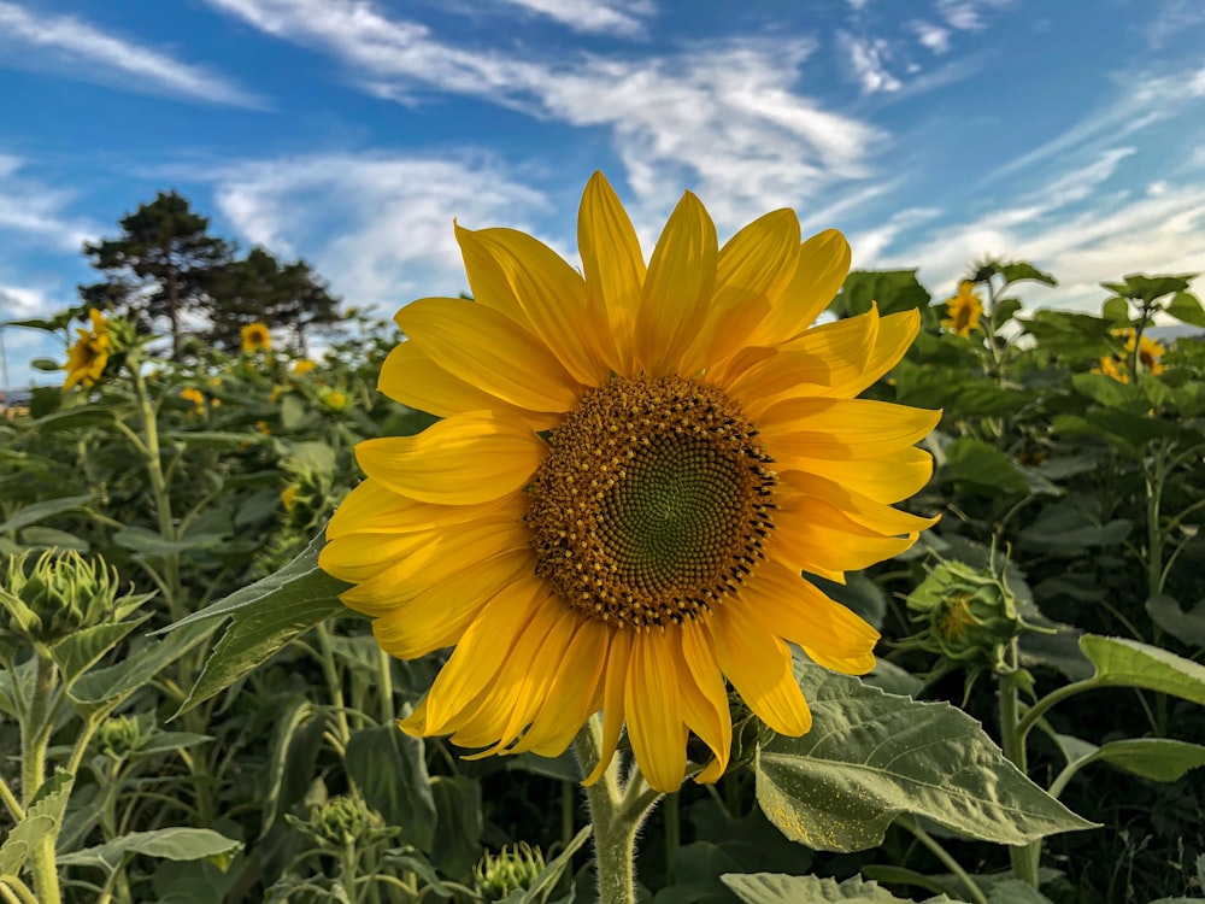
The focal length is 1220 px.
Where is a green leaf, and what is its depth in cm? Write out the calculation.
Position in the image: (895, 772)
Opposite edges: (760, 750), (1091, 825)
Apparent size = sqrt((1091 - 760)^2 + (825 - 750)^2) = 339 px
Physical size ≈ 10.2 cm
Depth = focal length * physical size / apparent size = 1220 * 10.2 / 339 = 36.7 cm
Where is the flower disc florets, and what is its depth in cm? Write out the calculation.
Position in the image: (652, 502)
Opposite edges: (577, 608), (724, 395)
Apparent size = sqrt((724 - 577)^2 + (608 - 395)^2) = 259 px
Physical size ≈ 8.3 cm
Depth = focal length * physical size / apparent size = 1220 * 8.3 / 259 = 39.1 cm
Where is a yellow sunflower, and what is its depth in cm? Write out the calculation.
Position in the image: (633, 487)
Opposite edges: (401, 723), (845, 275)
Apparent size = sqrt((845 - 401)^2 + (723 - 275)^2) = 631 px
Physical size ≈ 19.4 cm
Depth = focal length * physical size / apparent size = 1220 * 19.4 / 631 = 37.5 cm
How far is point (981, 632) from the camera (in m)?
0.510
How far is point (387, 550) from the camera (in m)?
0.349
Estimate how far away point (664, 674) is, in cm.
38.0
